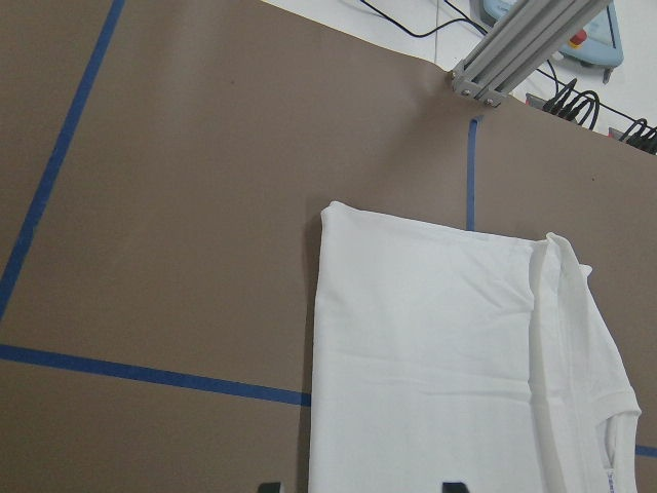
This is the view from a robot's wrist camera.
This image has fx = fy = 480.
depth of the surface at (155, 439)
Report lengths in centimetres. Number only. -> 34.8
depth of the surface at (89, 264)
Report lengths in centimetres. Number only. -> 37.1
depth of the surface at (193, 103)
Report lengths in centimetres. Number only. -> 44.9
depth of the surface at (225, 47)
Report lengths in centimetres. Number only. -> 48.2
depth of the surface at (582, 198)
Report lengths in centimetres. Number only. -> 59.5
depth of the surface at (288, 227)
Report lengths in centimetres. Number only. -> 44.1
